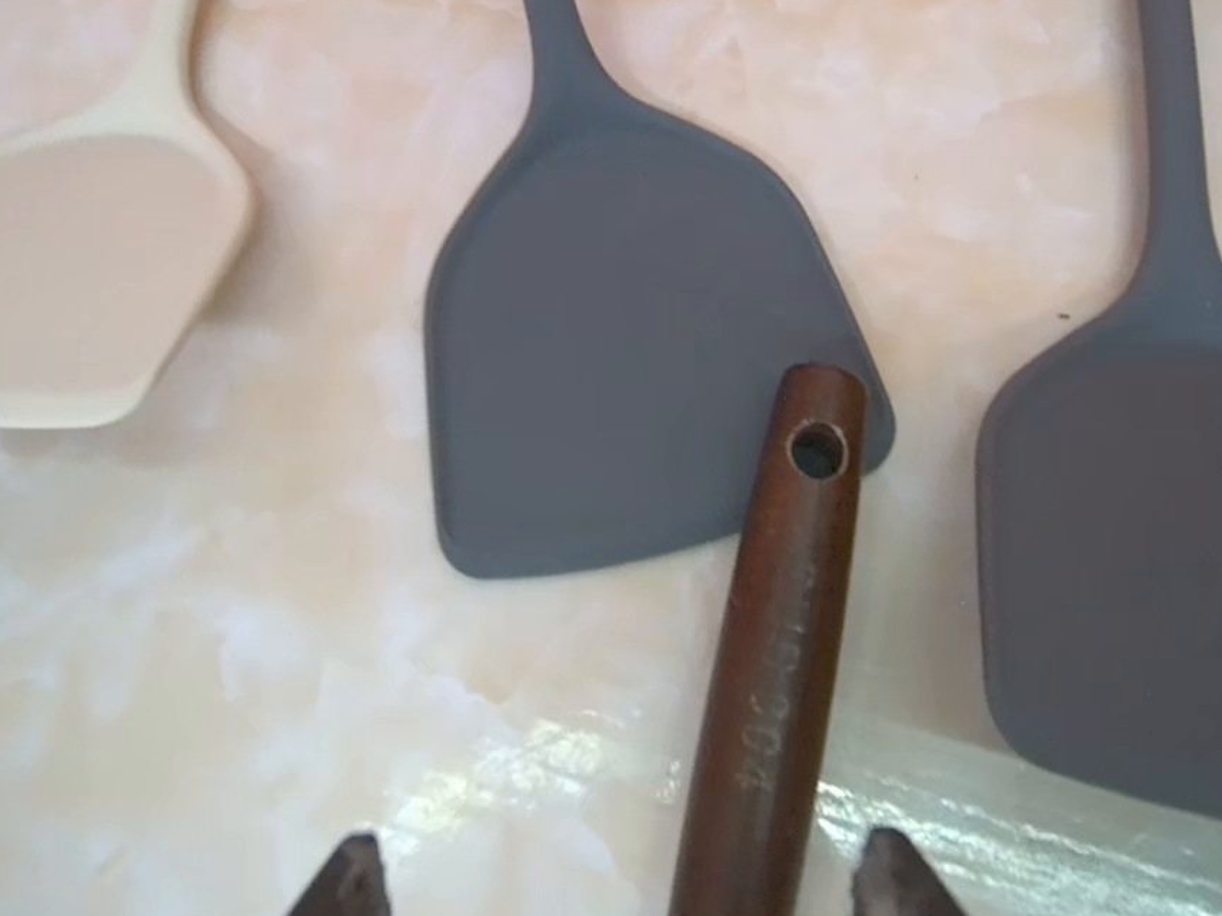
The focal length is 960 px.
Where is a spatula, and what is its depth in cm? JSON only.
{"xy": [7, 292], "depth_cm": 18.5}
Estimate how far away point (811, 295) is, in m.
0.20
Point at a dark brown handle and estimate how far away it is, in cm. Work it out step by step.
Pixel: (779, 638)
Edges: (701, 737), (820, 759)
Size in the image = √((820 − 701)² + (759 − 737)²) = 121 px
Physical size ≈ 2.0 cm
Distance from the camera = focal length × physical size ÷ size in the image = 960 × 2.0 ÷ 121 = 15.9 cm
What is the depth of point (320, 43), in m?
0.24
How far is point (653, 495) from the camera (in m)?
0.20
